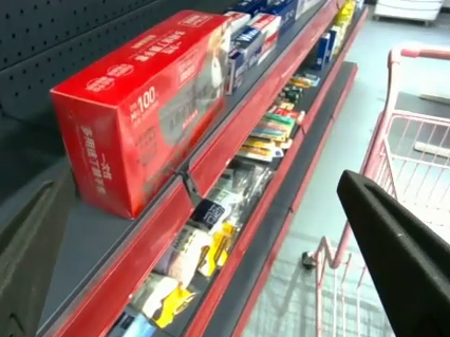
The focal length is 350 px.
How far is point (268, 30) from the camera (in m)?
0.57
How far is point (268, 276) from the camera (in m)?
1.31
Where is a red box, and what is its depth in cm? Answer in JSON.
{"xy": [136, 105], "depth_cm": 27.1}
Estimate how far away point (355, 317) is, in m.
1.21
